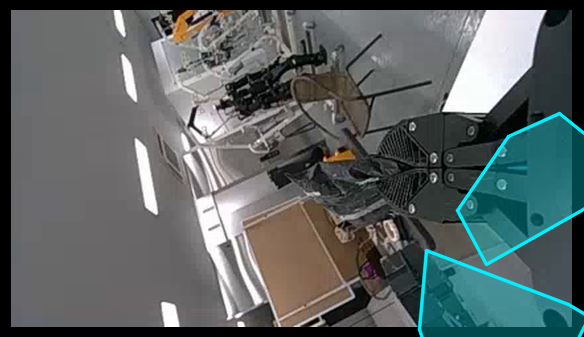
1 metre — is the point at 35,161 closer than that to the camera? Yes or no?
no

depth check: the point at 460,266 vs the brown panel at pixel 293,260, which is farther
The brown panel at pixel 293,260 is deeper.

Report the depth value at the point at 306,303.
The point at 306,303 sits about 3.51 metres away.

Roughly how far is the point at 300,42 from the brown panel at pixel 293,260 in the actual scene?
About 2.89 metres, straight-line.

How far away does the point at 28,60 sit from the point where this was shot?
2.61 metres or so.

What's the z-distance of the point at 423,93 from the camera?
Roughly 2.01 metres.

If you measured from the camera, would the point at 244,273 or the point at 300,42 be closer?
Closer: the point at 300,42

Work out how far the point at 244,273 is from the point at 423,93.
Around 3.71 metres.

